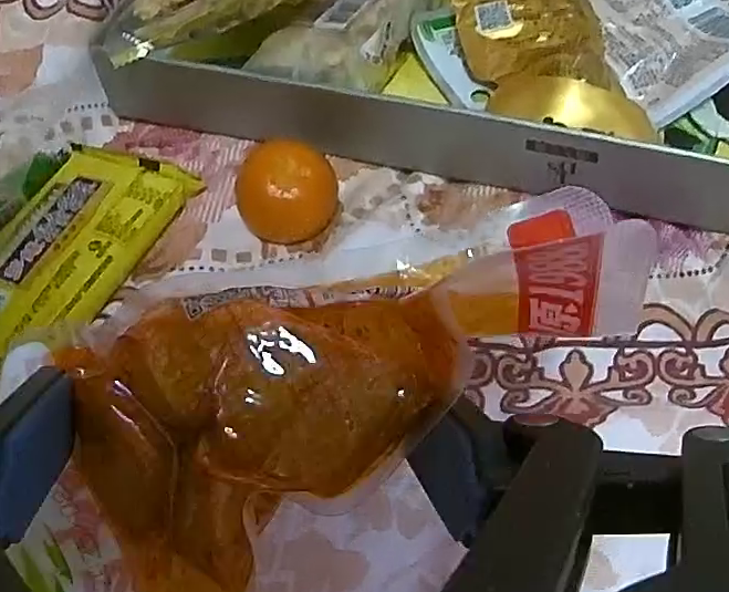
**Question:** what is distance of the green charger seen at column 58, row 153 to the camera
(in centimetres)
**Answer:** no green charger visible

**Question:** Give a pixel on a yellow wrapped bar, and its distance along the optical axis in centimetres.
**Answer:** column 63, row 265, 25.2 cm

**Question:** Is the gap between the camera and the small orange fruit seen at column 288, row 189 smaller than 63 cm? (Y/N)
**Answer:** Y

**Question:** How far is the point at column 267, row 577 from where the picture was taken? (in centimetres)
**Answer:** 19.6

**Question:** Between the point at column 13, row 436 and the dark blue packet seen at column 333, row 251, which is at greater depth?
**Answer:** no dark blue packet in this image

